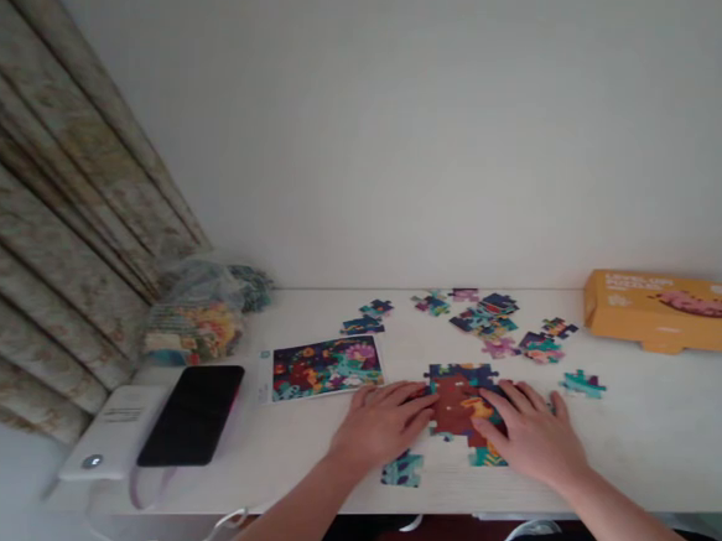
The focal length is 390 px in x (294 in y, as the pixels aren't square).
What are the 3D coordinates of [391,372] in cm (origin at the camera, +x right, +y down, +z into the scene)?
(4.5, 19.7, 53.4)

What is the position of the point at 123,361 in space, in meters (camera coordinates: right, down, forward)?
(-0.322, 0.174, 0.579)

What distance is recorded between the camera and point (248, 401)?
20.72 inches

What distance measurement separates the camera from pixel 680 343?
19.14 inches

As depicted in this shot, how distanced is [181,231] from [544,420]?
1.955 ft

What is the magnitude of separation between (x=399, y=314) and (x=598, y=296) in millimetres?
318

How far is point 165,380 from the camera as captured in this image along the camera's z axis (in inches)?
21.45

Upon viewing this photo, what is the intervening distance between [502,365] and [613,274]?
28.3 cm

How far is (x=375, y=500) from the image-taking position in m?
0.370

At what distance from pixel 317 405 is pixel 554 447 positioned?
0.311 meters

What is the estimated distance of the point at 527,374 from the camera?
1.616ft

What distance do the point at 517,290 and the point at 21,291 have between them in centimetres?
62.6

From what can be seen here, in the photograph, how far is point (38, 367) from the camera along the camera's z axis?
440 mm

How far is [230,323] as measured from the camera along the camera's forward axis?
23.88 inches

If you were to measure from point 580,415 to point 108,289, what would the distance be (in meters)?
0.635

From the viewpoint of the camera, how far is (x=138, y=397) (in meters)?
0.525

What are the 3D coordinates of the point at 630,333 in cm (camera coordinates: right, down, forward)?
(40.9, 12.4, 51.1)

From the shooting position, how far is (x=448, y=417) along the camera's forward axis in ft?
1.483
